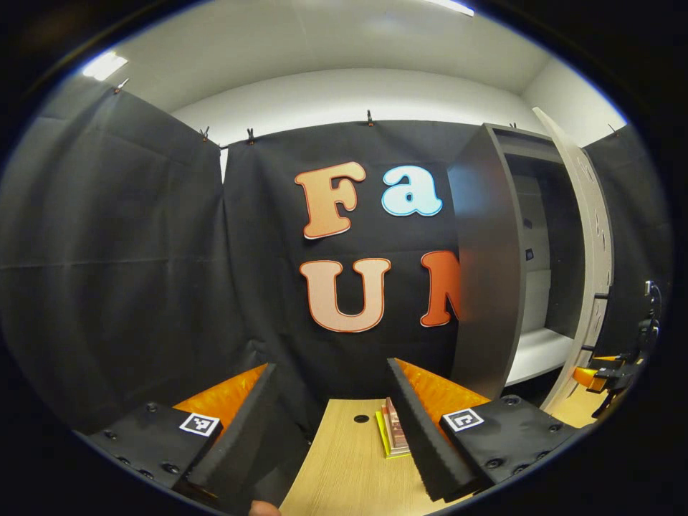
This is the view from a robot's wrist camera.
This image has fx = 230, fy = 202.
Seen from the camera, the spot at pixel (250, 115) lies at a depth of 110.5 centimetres.
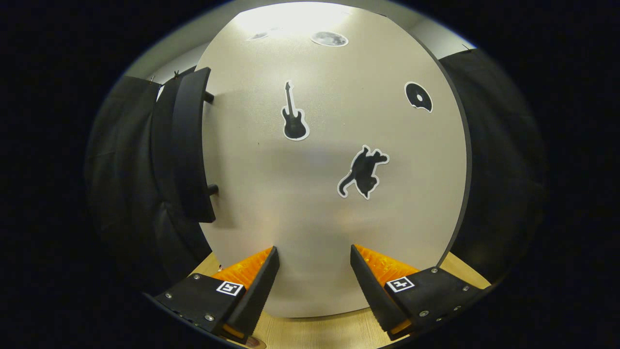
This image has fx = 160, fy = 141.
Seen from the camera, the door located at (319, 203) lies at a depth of 13.8 centimetres.
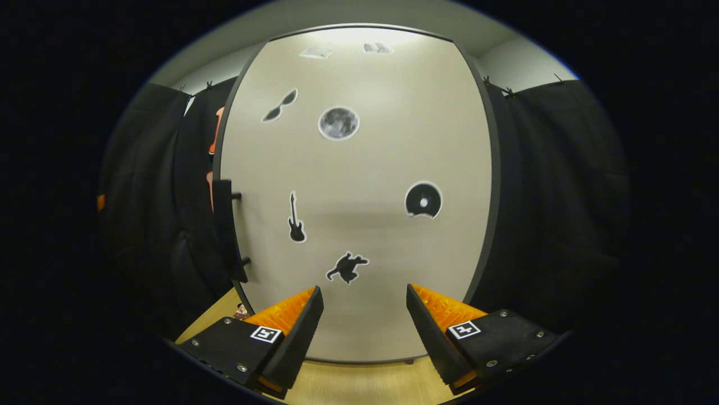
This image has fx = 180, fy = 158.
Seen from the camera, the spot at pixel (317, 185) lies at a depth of 20.1 centimetres.
